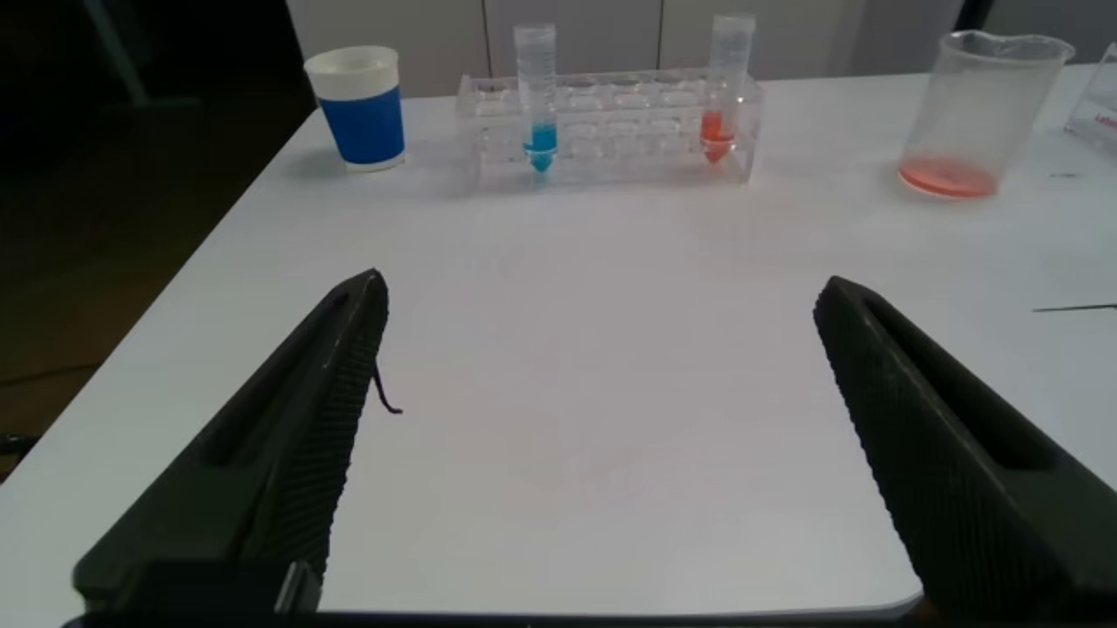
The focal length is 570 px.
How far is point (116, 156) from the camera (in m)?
2.471
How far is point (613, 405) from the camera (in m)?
0.291
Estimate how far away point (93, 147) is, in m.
2.570
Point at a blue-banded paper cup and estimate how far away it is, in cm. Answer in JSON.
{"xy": [355, 72], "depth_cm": 44.9}
